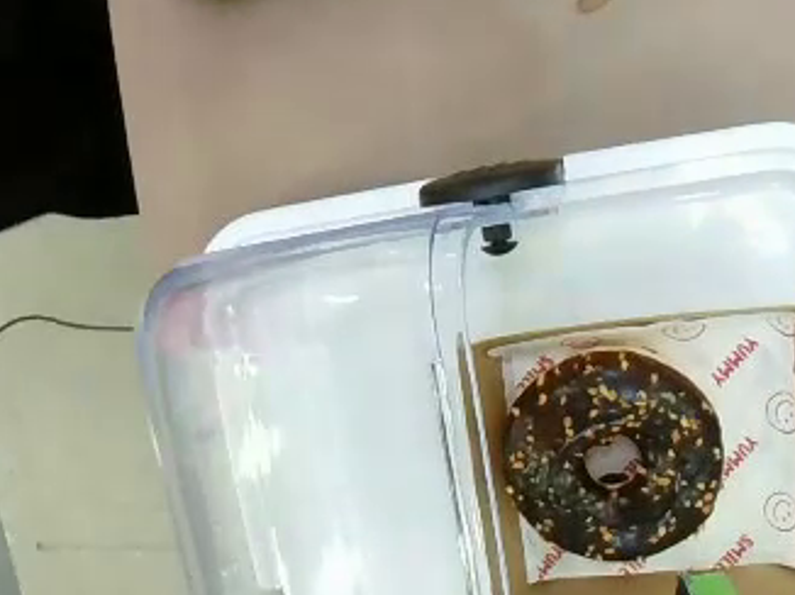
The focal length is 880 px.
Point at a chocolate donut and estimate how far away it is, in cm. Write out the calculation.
Location: (615, 406)
Endpoints: (506, 454), (720, 454)
Size in pixels = 720 - 506 = 214 px
Real size ≈ 9.0 cm
Depth = focal length × real size / size in pixels = 880 × 9.0 / 214 = 37.0 cm
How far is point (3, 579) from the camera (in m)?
1.76
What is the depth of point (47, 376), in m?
1.58
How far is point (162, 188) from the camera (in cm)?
43.5
